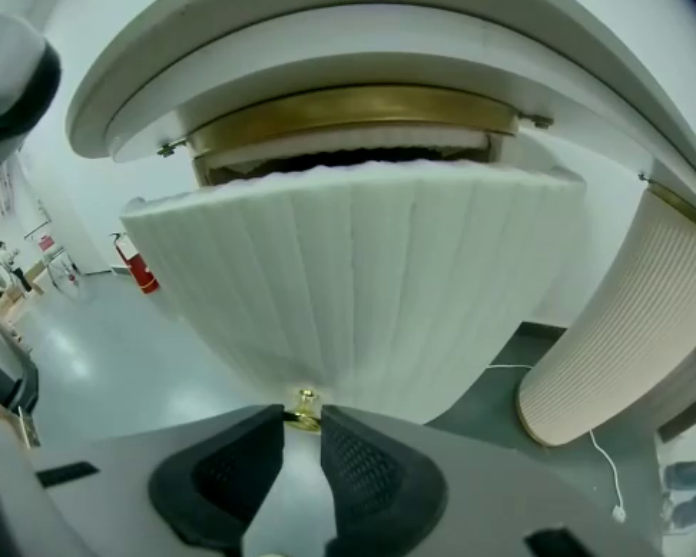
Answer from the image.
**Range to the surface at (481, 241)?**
About 8.5 centimeters.

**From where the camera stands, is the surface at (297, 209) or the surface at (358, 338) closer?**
Should be the surface at (297, 209).

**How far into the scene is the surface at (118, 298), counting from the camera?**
Estimated at 109.6 centimeters.

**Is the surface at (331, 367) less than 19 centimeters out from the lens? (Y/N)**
Y.

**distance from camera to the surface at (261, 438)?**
Maybe 7.7 centimeters.

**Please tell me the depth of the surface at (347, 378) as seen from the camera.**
The depth is 11.3 centimeters.

